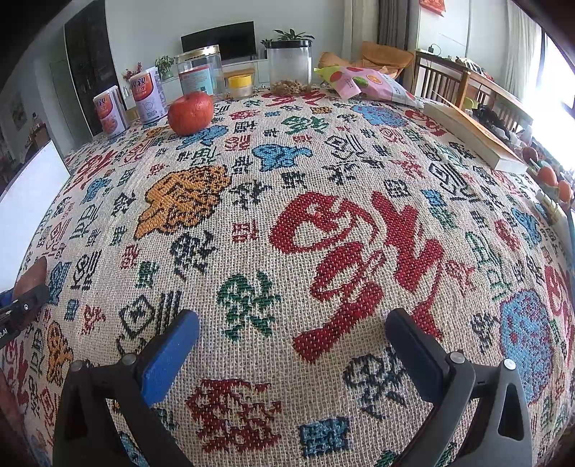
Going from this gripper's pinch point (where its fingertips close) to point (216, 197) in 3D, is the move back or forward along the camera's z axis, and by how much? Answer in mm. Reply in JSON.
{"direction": "forward", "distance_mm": 37}

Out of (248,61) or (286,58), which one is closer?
(286,58)

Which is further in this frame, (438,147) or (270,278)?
(438,147)

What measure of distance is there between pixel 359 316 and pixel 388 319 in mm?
16

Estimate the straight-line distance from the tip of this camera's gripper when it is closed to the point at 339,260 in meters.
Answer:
0.04

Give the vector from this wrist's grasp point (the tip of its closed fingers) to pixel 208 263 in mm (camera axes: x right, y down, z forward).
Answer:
(-52, -26, 3)

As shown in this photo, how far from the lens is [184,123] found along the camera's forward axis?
0.753 feet

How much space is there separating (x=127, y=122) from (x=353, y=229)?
1.738 ft

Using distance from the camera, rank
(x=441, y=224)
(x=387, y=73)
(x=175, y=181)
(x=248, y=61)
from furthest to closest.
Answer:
(x=248, y=61)
(x=387, y=73)
(x=175, y=181)
(x=441, y=224)

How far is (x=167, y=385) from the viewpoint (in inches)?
2.55

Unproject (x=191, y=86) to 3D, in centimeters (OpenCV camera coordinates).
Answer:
(-18.6, -30.0, 30.3)

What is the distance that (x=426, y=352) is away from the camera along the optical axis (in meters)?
0.07

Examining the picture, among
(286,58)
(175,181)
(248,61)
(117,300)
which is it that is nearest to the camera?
(117,300)

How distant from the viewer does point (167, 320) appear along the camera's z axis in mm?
109

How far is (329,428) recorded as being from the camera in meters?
0.08

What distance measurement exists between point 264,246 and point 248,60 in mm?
2746

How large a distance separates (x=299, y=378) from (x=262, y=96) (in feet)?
1.43

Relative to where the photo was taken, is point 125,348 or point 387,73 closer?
point 125,348

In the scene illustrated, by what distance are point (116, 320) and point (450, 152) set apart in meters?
0.39

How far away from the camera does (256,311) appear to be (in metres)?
0.11

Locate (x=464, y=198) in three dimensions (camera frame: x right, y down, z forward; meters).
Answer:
(0.173, -0.048, 0.166)

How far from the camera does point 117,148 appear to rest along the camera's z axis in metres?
0.28

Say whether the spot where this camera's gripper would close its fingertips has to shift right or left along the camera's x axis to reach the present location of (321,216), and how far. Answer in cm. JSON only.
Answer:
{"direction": "right", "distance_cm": 2.1}

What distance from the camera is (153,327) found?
0.347 feet

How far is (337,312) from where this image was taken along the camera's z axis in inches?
4.38

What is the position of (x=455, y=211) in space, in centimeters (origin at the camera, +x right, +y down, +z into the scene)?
(14.4, -3.1, 15.2)

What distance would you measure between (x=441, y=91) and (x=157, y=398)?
2.23 m
